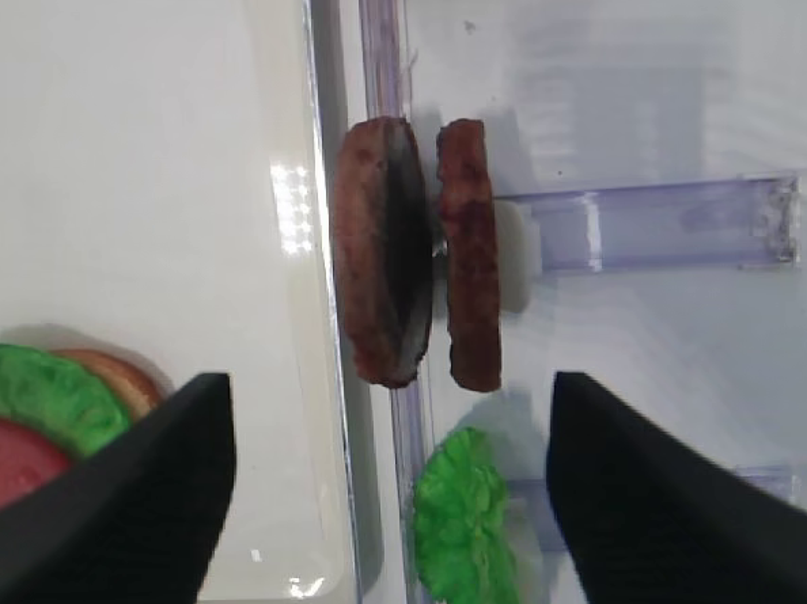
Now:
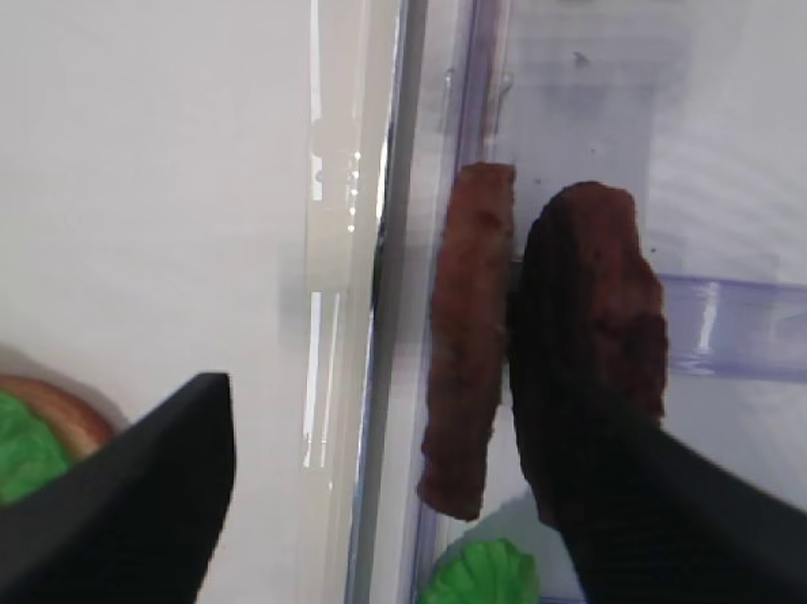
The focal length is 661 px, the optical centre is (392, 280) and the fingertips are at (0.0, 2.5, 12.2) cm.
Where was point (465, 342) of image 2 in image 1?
[350, 243]
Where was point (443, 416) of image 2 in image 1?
[347, 302]
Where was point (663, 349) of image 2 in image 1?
[490, 226]
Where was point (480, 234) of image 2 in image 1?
[357, 165]
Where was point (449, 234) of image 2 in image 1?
[337, 170]
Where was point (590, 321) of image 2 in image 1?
[438, 214]
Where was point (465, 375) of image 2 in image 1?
[353, 268]
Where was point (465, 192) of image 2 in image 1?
[351, 140]
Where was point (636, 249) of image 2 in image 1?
[478, 160]
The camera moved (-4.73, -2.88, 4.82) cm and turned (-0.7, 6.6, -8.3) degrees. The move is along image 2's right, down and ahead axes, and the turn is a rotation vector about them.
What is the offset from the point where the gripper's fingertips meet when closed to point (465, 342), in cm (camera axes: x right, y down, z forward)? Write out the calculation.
In image 1: (350, 243)
Lens distortion: small
Without the rotation = (350, 243) rotated by (0.7, -6.6, 8.3) degrees = (279, 223)
Disparity in x = 279 − 465 = -186 px
Pixels from centre = 279 − 392 = -113 px
Depth = (focal length × move right − pixels from centre × move ahead) / disparity = (661 × (-4.73) − (-113) × 4.82) / (-186) = (-3126.53 − (-544.66)) / (-186) = -2581.87 / (-186) = 13.9 cm
Right of the camera = (x − centre x) × depth / focal length = (465 − 392) × 13.9 / 661 = 1.5 cm
Down from the camera = (y − centre y) × depth / focal length = (342 − 280) × 13.9 / 661 = 1.3 cm
From the fingertips = (right, down, depth) − fingertips = (1.5, 1.3, 13.9) − (0.0, 2.5, 12.2) = (1.5, -1.2, 1.7) cm
Between the fingers? no
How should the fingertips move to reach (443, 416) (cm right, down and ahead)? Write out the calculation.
In image 1: (347, 302)
Lens distortion: small
Without the rotation = (347, 302) rotated by (0.7, -6.6, 8.3) degrees = (268, 282)
Disparity in x = 268 − 443 = -175 px
Pixels from centre = 268 − 392 = -124 px
Depth = (focal length × move right − pixels from centre × move ahead) / disparity = (661 × (-4.73) − (-124) × 4.82) / (-175) = (-3126.53 − (-597.68)) / (-175) = -2528.85 / (-175) = 14.5 cm
Right of the camera = (x − centre x) × depth / focal length = (443 − 392) × 14.5 / 661 = 1.1 cm
Down from the camera = (y − centre y) × depth / focal length = (416 − 280) × 14.5 / 661 = 3.0 cm
From the fingertips = (right, down, depth) − fingertips = (1.1, 3.0, 14.5) − (0.0, 2.5, 12.2) = (1.1, 0.5, 2.3) cm
Between the fingers? no
